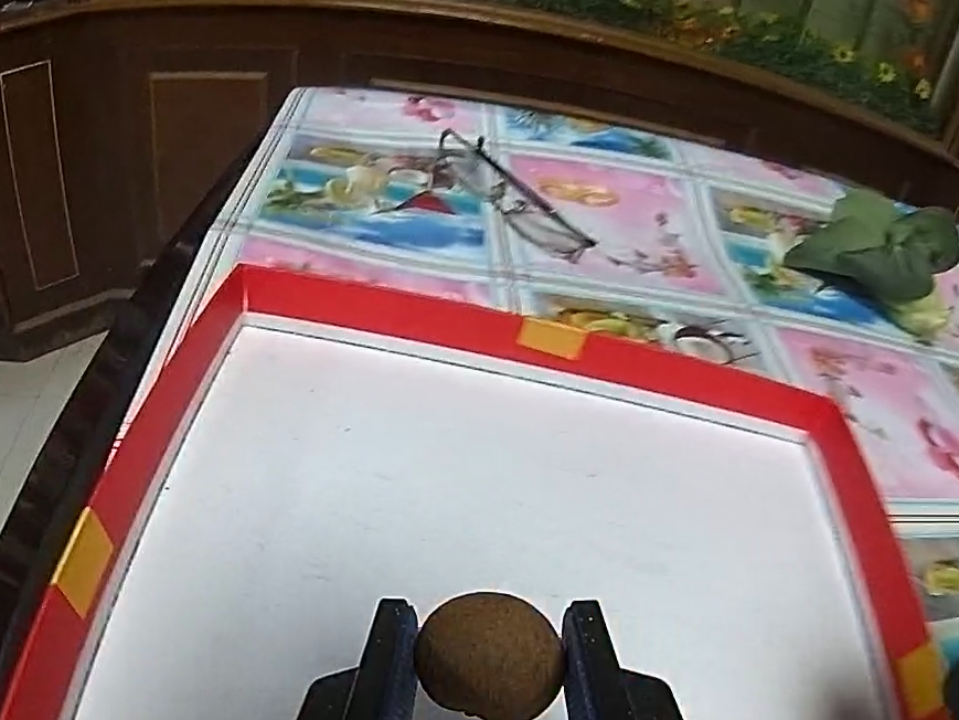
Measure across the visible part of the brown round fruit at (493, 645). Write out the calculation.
Real span ≈ 2.1 cm
Endpoints: (472, 714), (510, 595)
Span in the image = √((510 - 472)² + (714 - 595)²) = 125 px
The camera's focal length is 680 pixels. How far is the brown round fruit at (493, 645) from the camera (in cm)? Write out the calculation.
Distance = focal length × real span / span in the image = 680 × 2.1 / 125 = 11.4 cm
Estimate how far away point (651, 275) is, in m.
0.357
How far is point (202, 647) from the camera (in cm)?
15.8
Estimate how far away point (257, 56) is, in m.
0.946
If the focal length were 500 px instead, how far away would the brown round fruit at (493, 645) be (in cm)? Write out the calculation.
Distance = focal length × real span / span in the image = 500 × 2.1 / 125 = 8.4 cm
